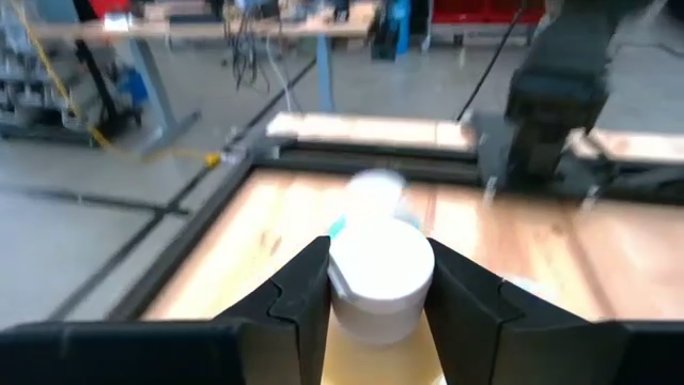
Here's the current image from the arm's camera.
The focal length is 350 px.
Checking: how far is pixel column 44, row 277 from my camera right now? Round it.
Around 1.5 m.
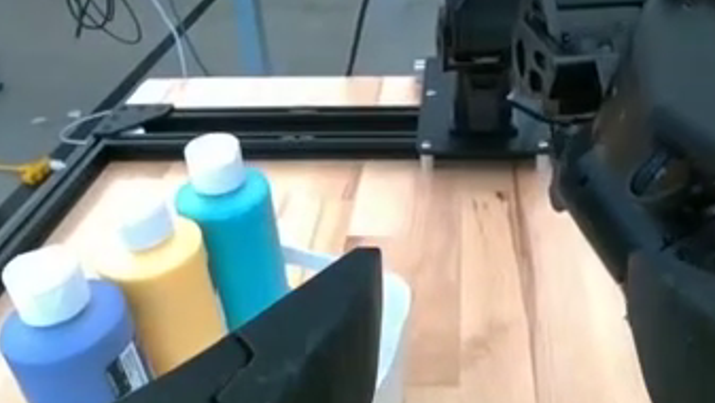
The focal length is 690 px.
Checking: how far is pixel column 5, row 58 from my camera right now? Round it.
Around 3.2 m.
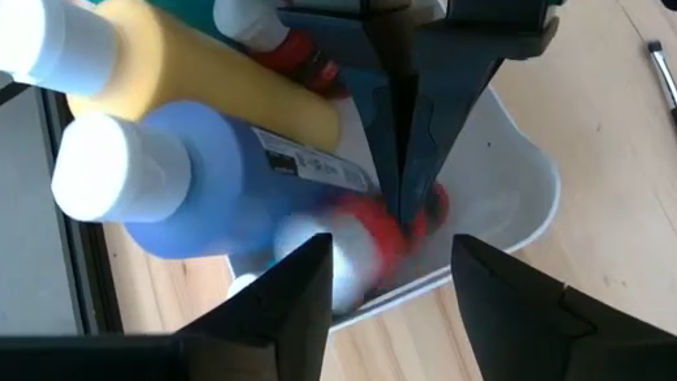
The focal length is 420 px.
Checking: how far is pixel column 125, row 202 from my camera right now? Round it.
Around 0.1 m.
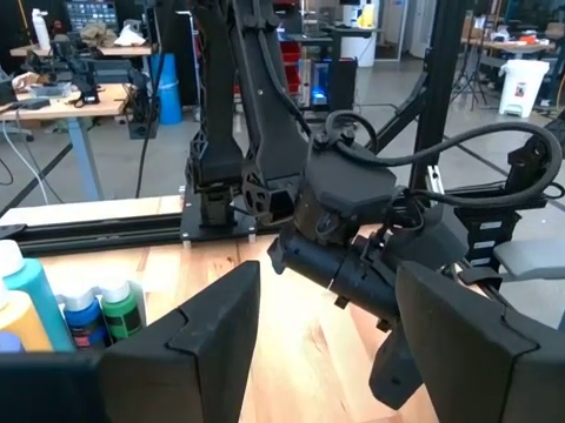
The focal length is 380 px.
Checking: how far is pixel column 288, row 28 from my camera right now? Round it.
Around 3.9 m.
